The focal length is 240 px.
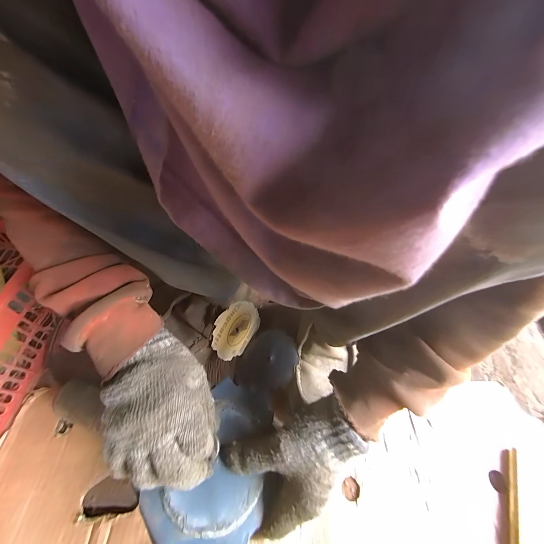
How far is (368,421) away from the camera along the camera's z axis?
23.0 cm

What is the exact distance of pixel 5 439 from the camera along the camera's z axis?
0.332 meters

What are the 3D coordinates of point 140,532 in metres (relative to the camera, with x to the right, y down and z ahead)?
(-0.160, 0.315, 0.292)

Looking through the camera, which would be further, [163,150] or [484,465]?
[484,465]

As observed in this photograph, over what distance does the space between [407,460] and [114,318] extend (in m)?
0.446

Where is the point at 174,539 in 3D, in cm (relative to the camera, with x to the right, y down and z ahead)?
(-9.2, 25.3, 22.9)

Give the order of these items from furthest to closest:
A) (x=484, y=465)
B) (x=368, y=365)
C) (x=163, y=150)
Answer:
(x=484, y=465) → (x=368, y=365) → (x=163, y=150)

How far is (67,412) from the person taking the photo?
0.310 m

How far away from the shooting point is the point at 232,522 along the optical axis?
0.775 ft

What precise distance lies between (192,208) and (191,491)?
285 millimetres

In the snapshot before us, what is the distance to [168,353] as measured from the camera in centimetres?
26.0

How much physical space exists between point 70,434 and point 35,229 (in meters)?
0.301

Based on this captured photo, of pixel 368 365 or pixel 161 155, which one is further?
pixel 368 365

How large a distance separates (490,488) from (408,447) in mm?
112

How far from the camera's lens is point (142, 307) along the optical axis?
0.274 m

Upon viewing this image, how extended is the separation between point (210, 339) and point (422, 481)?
0.368m

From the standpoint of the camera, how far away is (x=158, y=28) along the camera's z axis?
0.213 feet

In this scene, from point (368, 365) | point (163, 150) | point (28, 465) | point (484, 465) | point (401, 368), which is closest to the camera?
point (163, 150)

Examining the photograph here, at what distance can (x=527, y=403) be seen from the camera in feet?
1.451

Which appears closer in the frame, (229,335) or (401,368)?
(401,368)

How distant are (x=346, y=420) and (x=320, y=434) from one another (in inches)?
1.15

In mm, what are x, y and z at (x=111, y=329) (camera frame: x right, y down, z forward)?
(-165, 59, 249)

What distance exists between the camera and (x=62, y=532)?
287 millimetres
